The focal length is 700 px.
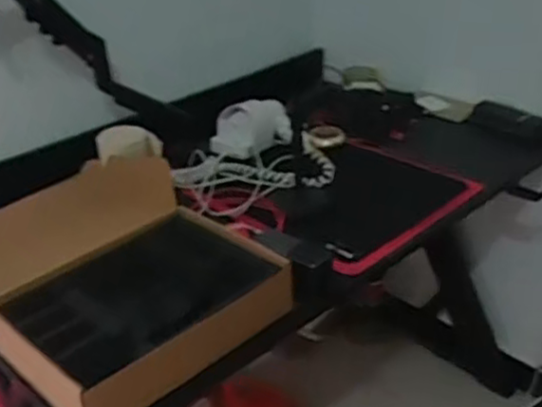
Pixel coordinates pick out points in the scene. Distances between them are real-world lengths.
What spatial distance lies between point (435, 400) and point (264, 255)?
1.06m

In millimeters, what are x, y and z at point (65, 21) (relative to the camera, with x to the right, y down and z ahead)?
(-381, -338, 1275)

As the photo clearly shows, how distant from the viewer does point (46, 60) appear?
1.34m

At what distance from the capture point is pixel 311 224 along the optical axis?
4.860 feet

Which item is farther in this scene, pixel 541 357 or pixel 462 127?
pixel 541 357

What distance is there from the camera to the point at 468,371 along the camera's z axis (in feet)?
6.37

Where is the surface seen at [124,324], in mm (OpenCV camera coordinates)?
(-205, 170, 967)

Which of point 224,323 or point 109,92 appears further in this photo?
point 109,92

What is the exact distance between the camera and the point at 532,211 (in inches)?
58.95

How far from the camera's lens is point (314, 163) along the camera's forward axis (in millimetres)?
1411

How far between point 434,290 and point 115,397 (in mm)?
1045

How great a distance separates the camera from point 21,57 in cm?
134.5

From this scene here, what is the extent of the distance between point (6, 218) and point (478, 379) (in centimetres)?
131.6

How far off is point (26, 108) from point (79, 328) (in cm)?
64.8

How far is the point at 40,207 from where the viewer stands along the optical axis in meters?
1.39

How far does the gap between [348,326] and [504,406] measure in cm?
47.5

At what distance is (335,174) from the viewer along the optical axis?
141.2cm

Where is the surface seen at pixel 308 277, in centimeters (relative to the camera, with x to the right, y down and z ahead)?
(6.1, 11.9, 112.9)

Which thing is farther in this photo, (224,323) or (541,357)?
(541,357)

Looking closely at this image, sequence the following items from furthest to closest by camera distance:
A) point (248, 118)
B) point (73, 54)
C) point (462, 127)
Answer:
point (462, 127) > point (248, 118) > point (73, 54)

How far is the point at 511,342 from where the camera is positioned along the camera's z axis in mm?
1906

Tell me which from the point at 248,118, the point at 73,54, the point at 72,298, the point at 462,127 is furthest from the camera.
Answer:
the point at 462,127

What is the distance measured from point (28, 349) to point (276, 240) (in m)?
0.46
